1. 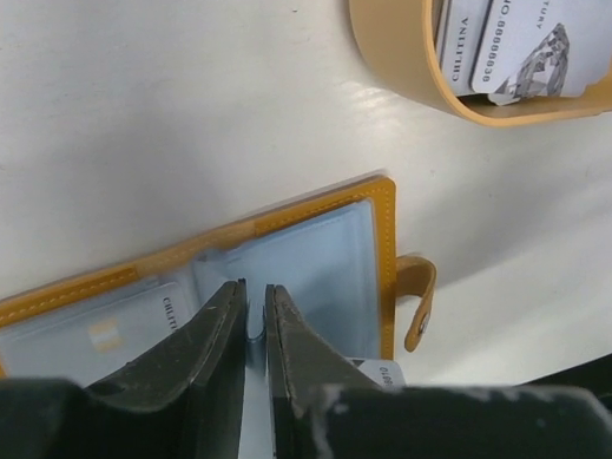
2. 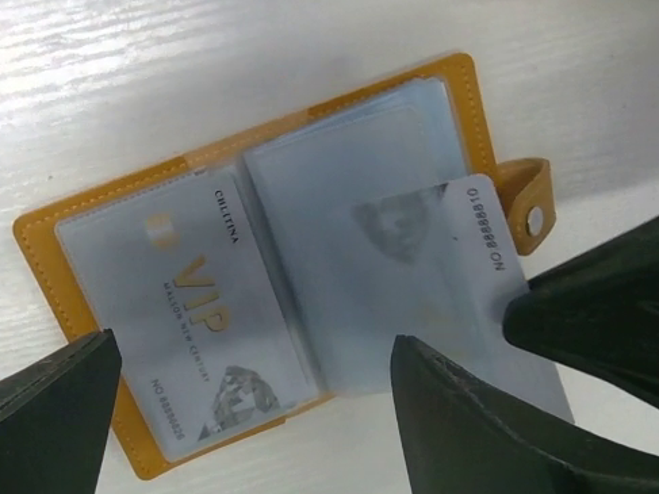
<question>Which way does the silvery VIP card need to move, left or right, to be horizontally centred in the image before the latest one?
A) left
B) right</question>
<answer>A</answer>
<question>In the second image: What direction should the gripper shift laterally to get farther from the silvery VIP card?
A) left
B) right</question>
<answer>B</answer>
